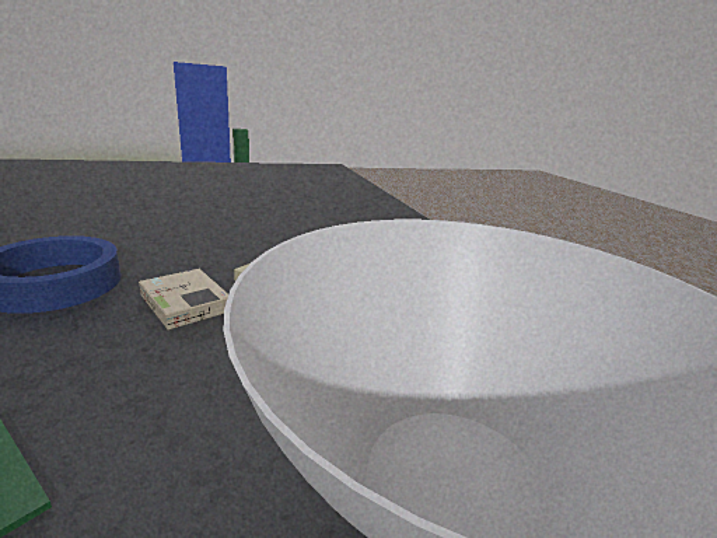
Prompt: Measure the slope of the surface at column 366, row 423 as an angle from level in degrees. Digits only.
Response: 53

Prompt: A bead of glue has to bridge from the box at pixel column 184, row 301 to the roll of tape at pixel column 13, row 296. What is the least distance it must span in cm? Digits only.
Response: 3

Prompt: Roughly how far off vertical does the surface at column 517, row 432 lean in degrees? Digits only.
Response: 37

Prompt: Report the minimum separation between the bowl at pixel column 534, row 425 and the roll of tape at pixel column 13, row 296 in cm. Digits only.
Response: 21

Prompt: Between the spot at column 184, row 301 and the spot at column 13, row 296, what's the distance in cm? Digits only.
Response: 12

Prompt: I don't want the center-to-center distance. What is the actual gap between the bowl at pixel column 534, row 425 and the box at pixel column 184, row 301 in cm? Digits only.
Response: 13

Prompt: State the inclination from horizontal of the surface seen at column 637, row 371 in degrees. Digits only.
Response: 60

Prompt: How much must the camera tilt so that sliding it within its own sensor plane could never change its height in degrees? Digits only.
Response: 66

